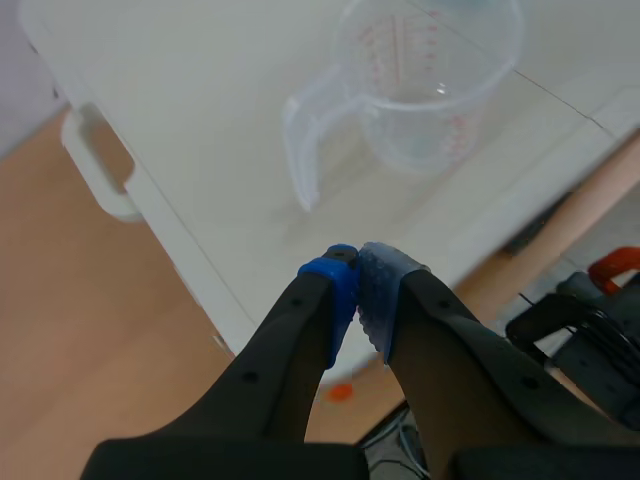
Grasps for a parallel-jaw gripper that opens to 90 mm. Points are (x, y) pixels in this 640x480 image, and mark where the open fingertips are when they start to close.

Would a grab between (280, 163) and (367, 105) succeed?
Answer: Yes

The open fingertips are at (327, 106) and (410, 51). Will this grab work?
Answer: No

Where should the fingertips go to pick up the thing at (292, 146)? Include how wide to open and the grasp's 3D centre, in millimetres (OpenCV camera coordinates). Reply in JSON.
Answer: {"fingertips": [[272, 170], [371, 96]], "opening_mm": 74, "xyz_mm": [0, -67, 230]}

